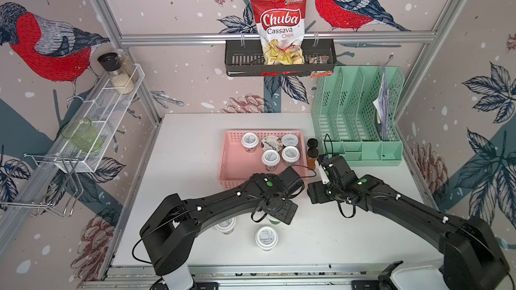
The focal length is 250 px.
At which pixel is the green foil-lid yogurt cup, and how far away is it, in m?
(288, 140), 1.063 m
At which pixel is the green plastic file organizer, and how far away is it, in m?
(353, 109), 1.121 m
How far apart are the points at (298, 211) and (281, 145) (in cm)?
27.8
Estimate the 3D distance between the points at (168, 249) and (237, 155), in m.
0.67
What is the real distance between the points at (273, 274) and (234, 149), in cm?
51.4
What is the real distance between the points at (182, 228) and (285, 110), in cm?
91.0
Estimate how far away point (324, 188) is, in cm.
78.0
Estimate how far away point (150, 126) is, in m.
1.27
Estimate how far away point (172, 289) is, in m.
0.60
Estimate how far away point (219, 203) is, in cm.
50.7
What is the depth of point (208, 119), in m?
1.23
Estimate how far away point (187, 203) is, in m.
0.48
